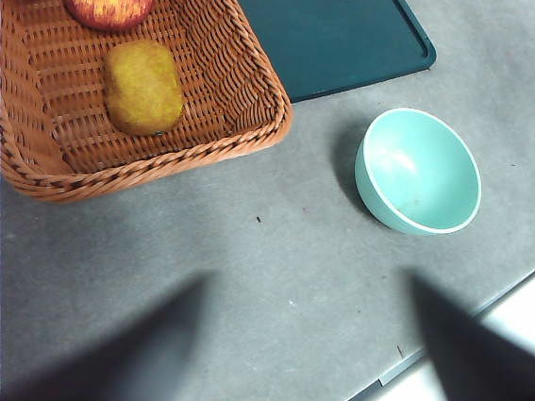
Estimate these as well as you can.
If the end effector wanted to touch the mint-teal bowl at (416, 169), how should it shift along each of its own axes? right: 11.0 cm, down: 7.7 cm, forward: 31.3 cm
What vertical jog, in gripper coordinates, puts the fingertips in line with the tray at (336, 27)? up: 5.9 cm
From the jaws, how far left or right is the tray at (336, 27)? right: 3.0 cm
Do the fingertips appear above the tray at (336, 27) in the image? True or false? false
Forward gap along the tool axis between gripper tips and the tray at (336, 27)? approximately 40.7 cm
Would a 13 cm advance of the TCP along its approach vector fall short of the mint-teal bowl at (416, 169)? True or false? true
